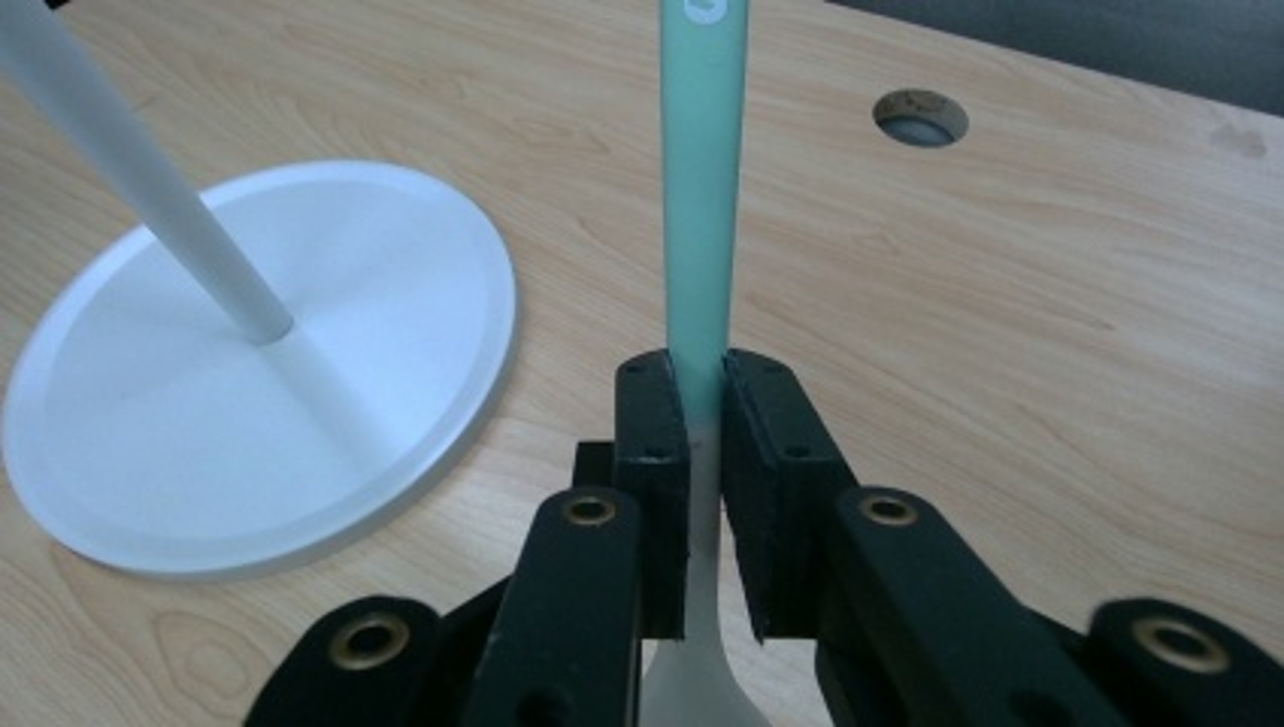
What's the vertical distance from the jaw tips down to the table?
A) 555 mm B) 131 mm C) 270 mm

B

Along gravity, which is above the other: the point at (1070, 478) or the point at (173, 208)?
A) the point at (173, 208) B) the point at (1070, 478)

A

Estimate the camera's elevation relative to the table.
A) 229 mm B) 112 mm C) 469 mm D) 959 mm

A

